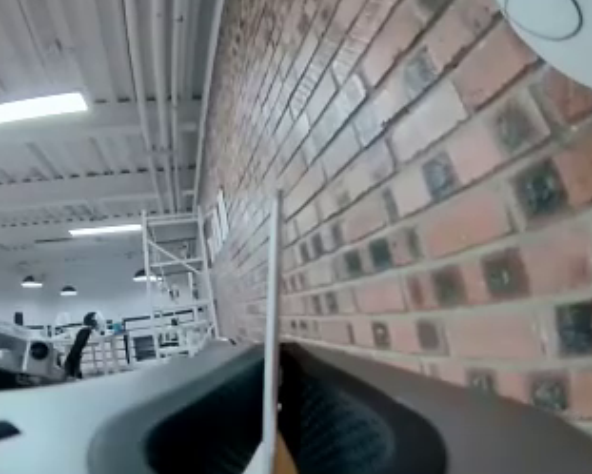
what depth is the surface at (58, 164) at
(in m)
about 2.764 m
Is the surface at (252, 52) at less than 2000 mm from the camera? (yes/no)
yes
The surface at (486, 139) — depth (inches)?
about 9.5 in
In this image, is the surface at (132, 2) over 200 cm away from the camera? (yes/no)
no
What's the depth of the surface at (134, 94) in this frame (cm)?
about 219.0 cm
